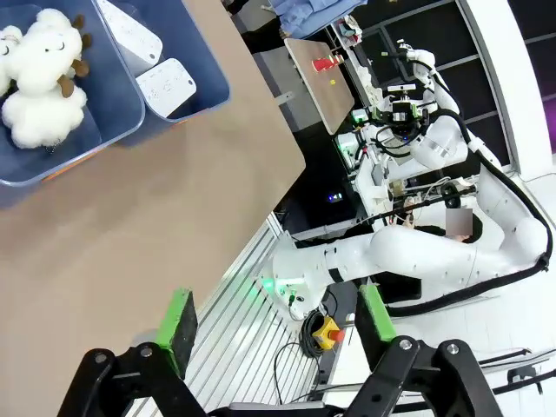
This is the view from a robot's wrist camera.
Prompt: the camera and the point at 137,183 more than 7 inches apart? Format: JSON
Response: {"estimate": true}

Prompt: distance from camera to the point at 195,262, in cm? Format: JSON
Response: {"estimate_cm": 45.5}

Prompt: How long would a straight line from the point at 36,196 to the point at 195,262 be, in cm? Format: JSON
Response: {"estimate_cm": 24.8}

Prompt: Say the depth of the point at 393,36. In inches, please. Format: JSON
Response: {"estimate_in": 98.4}

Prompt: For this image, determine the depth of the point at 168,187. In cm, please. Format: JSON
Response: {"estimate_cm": 45.3}

